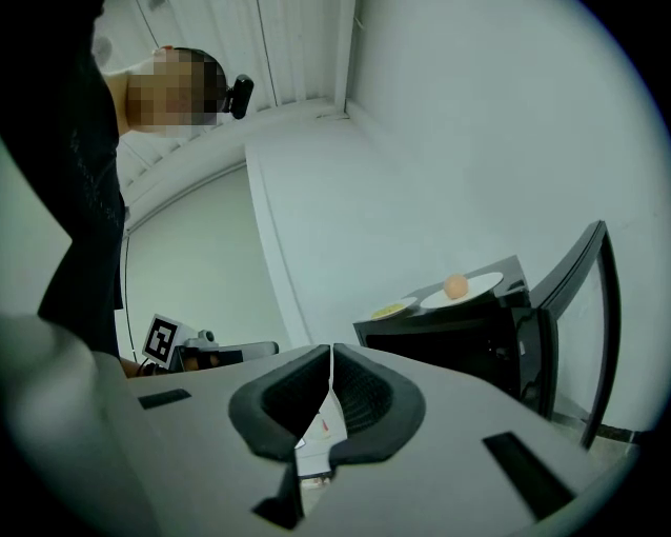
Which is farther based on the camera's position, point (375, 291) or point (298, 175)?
point (298, 175)

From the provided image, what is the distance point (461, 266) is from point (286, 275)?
1017 mm

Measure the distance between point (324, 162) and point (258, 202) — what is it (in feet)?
1.855

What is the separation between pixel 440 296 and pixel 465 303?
8.8cm

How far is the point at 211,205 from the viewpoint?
114.3 centimetres

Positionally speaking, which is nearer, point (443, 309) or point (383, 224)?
point (443, 309)

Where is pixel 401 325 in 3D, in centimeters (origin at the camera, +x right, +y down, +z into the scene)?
(12.7, 11.2, 28.6)

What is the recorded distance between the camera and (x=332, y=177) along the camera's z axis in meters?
1.020

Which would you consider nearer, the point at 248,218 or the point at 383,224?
the point at 383,224

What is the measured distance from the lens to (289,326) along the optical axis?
781 millimetres

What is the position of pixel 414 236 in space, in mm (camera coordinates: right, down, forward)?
(502, -203, 931)

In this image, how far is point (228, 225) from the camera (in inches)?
43.50

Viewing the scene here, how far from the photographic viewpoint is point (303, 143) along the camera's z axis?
1.101 metres

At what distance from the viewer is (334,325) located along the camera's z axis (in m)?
0.809

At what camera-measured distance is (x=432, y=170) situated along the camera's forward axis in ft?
2.499

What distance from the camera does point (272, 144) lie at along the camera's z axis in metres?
1.096

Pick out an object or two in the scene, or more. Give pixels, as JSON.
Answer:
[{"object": "chair", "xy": [611, 306]}, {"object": "worktop", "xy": [424, 296]}]

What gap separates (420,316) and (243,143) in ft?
5.967
